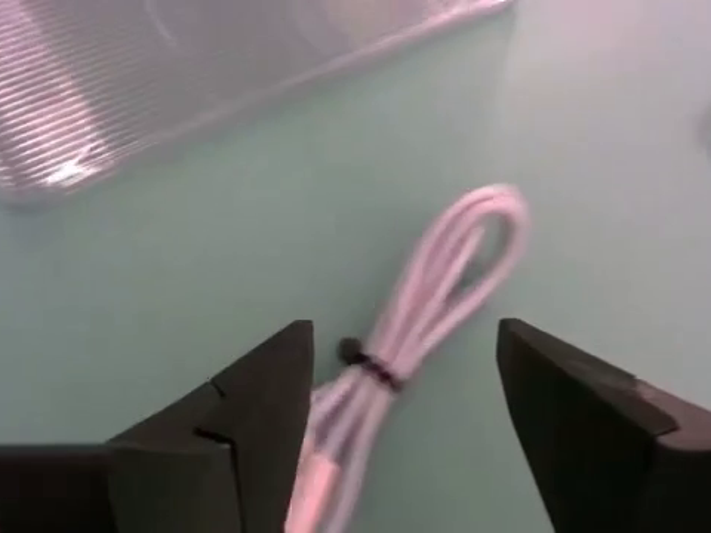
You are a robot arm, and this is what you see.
How far away does pixel (292,314) sit from the point where this was shot?
Options: 14 cm | 3 cm | 7 cm | 1 cm
14 cm
Pixel (677,162) — depth?
Options: 71 cm | 35 cm | 8 cm | 17 cm
17 cm
Find the depth of pixel (411,24).
Options: 27 cm | 13 cm | 19 cm
19 cm
Give me the range from the camera to pixel (677,438).
Options: 5 cm | 15 cm | 9 cm
5 cm
